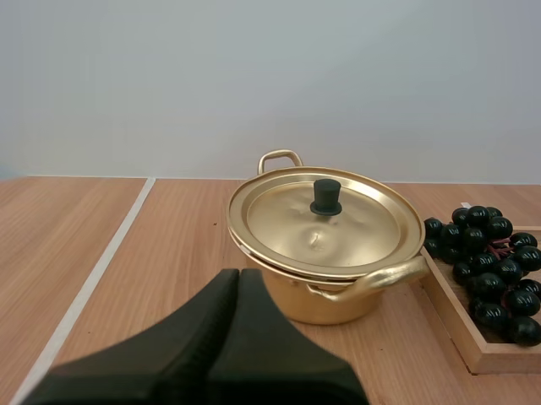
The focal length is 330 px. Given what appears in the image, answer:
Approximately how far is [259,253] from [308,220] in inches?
2.30

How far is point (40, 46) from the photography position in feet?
1.281

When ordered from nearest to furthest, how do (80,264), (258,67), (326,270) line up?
1. (326,270)
2. (80,264)
3. (258,67)

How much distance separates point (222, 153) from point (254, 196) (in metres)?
0.180

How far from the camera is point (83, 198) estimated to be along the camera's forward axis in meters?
0.439

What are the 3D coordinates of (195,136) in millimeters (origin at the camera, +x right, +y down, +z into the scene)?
(-110, -86, 461)

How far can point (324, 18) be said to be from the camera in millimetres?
388

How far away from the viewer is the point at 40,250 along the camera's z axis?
346mm

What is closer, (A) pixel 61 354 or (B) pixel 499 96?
(A) pixel 61 354

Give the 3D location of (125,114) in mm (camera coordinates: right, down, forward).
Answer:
(-200, -112, 439)

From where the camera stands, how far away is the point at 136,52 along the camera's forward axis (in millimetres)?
399

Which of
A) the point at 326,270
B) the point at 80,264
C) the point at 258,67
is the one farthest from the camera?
the point at 258,67

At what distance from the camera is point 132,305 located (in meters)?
0.287

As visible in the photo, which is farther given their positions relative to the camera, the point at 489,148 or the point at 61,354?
the point at 489,148

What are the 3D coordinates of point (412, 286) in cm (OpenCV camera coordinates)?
(13.4, 8.7, 32.0)

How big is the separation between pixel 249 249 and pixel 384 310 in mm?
140

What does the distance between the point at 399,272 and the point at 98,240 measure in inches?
12.43

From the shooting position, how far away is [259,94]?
434 millimetres

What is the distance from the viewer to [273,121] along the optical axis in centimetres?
45.4

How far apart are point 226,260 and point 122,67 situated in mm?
275

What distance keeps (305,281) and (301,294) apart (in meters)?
0.026

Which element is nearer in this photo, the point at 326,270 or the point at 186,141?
the point at 326,270

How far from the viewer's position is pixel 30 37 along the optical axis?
1.261ft
